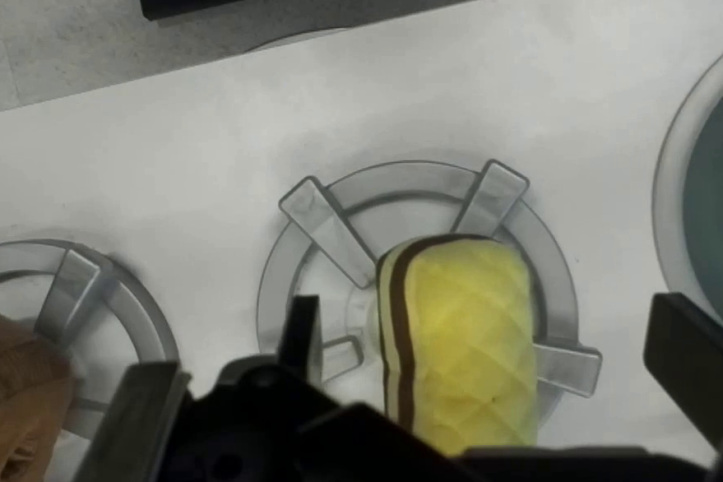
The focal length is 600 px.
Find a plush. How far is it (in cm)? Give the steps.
Position in the image: (469, 336)
Opposite edges: (379, 351), (533, 338)
Size in pixels = √((533 − 379)² + (351 − 338)²) = 155 px
Physical size ≈ 4.8 cm
Distance from the camera = focal length × physical size / size in pixels = 600 × 4.8 / 155 = 18.6 cm
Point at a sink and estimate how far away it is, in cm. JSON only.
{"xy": [669, 187], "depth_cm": 23.5}
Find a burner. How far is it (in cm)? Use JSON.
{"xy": [421, 175], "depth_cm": 24.3}
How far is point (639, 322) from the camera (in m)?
0.244
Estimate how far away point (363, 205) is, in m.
0.249
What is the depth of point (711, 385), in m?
0.132
